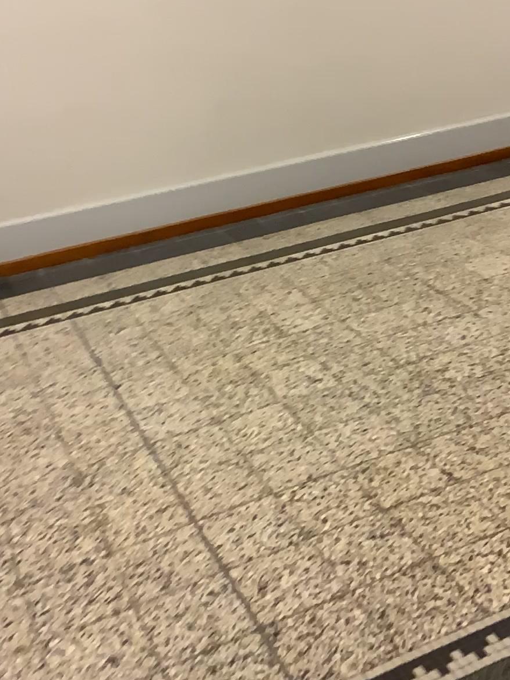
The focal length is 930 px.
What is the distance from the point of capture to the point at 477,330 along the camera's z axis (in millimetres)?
3000

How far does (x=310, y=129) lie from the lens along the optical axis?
14.3 feet

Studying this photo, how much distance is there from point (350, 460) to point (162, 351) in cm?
93

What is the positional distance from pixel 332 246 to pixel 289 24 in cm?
110

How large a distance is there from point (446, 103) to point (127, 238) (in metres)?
1.76

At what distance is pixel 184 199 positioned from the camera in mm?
4213

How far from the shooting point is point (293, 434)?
2.55 metres

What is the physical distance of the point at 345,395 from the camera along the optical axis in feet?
8.91

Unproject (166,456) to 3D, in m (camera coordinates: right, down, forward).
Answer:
(-0.24, 0.31, 2.53)

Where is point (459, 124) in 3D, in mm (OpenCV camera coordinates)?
(1045, -1100, 4654)

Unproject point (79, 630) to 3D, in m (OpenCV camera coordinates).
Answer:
(-0.36, 0.60, 1.97)

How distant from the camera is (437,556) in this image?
2035mm

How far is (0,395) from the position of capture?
2.97 meters

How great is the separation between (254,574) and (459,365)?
1.06 meters

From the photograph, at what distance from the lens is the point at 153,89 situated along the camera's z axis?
13.1ft

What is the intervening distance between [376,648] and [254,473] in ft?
2.23

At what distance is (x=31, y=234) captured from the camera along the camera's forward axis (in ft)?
13.1

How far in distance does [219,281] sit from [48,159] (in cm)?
98
